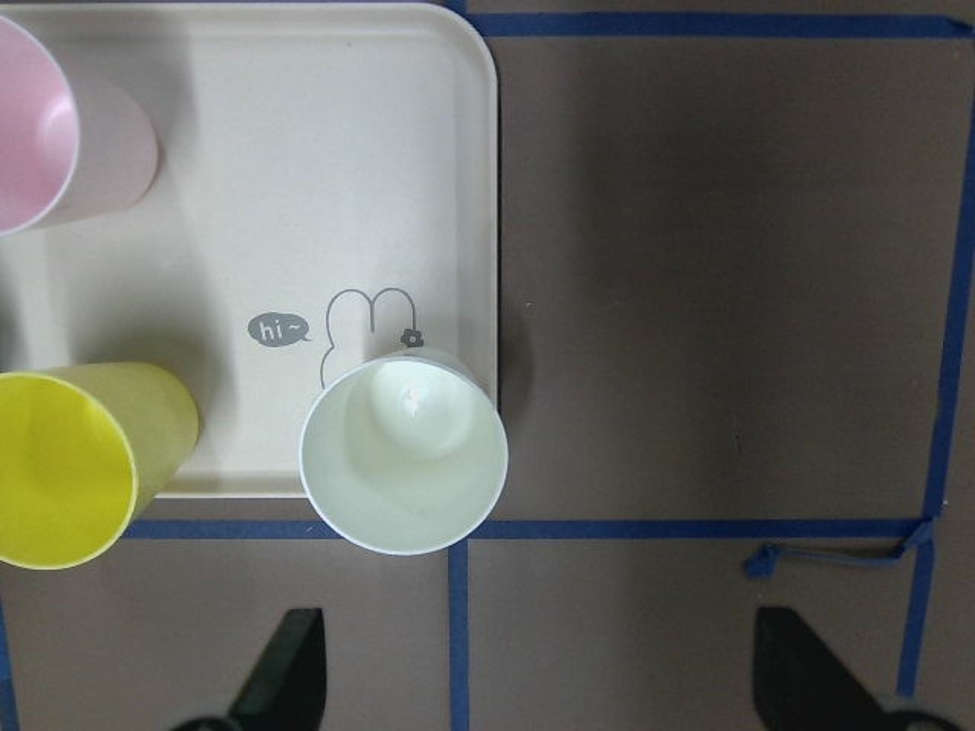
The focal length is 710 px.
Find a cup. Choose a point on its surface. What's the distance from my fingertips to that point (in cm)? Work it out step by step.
Where the fingertips would meet: at (546, 621), depth ≈ 16.0 cm
Cup: at (96, 434), depth ≈ 32.2 cm
Ahead = object depth - fingertip depth = 32.2 - 16.0 = 16.2 cm
Right of the fingertips ≈ -19.2 cm
Down from the fingertips ≈ -2.7 cm
Straight-line distance = √(ahead² + right² + down²) = √(16.2² + (-19.2)² + (-2.7)²) = 25.3 cm
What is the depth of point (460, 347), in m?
0.34
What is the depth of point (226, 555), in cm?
36.0
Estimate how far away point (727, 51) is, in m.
0.31
